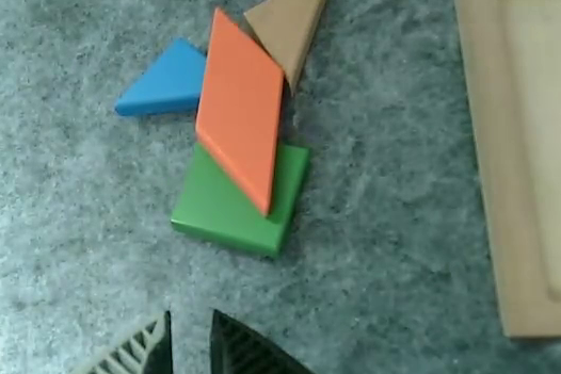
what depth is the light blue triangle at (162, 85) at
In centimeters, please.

15.2 cm

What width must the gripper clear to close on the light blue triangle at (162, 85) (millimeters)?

18 mm

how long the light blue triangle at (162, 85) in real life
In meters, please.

0.026 m

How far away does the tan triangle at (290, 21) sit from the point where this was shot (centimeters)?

15.1 cm

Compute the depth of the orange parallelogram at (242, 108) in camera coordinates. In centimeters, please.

14.5 cm

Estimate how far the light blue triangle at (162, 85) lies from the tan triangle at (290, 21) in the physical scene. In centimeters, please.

4.4 cm

